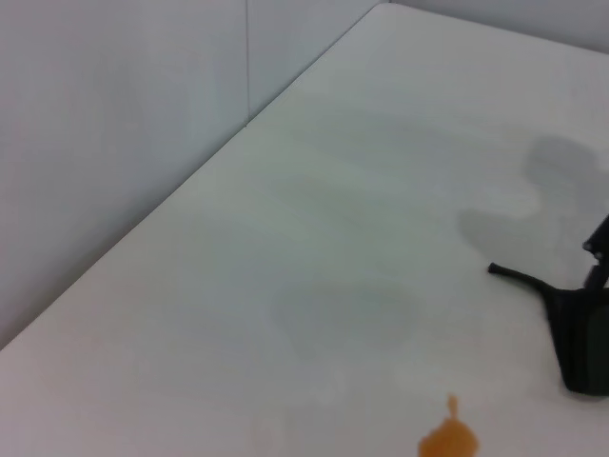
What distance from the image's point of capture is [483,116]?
641 millimetres

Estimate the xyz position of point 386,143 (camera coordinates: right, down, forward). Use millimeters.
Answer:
(91, -91, 596)

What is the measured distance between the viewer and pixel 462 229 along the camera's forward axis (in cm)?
50.7

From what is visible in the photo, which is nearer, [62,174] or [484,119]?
[62,174]

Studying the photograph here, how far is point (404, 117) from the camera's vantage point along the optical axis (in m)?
0.632

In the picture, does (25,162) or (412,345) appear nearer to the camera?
(25,162)

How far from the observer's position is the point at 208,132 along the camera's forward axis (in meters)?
0.552

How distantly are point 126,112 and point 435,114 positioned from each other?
0.348 m

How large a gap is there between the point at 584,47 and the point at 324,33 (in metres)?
0.374

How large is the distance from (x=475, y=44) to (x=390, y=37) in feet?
0.364

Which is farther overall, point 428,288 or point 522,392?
point 428,288

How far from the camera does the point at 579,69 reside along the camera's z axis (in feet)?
2.387

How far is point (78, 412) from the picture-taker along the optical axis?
0.369 meters

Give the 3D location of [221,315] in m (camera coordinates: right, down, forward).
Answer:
(-0.057, 0.062, 0.427)

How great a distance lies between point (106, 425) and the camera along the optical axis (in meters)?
0.364

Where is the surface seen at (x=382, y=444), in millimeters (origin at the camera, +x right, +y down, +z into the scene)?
(52, 133, 363)

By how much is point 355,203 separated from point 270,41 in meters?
0.193

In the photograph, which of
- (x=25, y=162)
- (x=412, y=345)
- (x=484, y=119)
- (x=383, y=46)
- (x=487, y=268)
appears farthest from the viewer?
(x=383, y=46)

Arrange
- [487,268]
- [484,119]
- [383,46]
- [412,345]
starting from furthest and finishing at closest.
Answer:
1. [383,46]
2. [484,119]
3. [487,268]
4. [412,345]

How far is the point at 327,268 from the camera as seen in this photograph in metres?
0.467

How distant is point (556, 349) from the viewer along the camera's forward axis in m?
0.419

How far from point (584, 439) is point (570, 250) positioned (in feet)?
0.576

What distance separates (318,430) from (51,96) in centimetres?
26.9
